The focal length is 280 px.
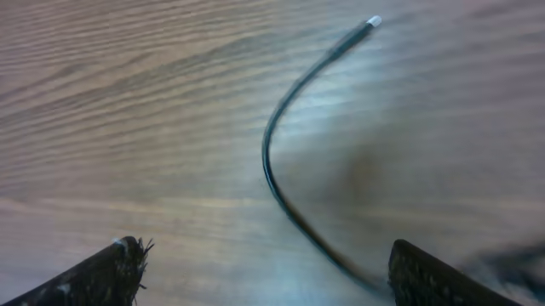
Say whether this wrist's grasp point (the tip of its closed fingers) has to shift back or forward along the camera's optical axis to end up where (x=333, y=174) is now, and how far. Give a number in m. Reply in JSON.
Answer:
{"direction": "forward", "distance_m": 0.097}

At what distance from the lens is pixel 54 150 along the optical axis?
0.25 m

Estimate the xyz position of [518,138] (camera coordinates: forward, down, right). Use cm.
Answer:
(16.3, -0.8, 14.8)

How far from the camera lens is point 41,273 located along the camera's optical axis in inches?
10.75

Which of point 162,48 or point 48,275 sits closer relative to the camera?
point 162,48

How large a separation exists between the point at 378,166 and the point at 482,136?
6.3 centimetres

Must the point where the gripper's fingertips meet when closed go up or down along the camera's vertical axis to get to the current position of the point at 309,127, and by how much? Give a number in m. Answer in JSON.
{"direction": "up", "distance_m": 0.052}

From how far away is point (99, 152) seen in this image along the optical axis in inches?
9.47

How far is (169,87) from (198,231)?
11.7 centimetres

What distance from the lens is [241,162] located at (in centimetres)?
20.8

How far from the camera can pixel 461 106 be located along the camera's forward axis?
0.17 metres

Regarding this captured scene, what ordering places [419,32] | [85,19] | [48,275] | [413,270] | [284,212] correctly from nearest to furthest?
[413,270]
[419,32]
[284,212]
[85,19]
[48,275]

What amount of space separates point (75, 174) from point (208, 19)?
184 mm

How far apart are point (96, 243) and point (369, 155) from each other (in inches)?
9.81

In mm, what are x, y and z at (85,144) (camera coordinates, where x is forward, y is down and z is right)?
(243, -7, -164)

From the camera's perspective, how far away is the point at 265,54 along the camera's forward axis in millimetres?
195

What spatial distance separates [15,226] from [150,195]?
16.6 cm

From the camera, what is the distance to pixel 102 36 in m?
0.23

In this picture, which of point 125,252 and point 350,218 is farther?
point 350,218

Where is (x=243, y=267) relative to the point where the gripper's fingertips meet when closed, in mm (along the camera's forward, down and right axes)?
(122, 56, -21)

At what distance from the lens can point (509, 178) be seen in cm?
16.6

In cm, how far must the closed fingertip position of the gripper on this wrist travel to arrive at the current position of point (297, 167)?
10.8

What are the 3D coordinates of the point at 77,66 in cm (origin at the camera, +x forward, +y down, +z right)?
(23.7, -7.4, -16.7)

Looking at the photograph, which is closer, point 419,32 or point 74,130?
point 419,32

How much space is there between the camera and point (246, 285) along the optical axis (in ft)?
0.71

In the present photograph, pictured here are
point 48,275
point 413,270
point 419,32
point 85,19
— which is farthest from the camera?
point 48,275

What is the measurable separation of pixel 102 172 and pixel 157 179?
2.23 inches
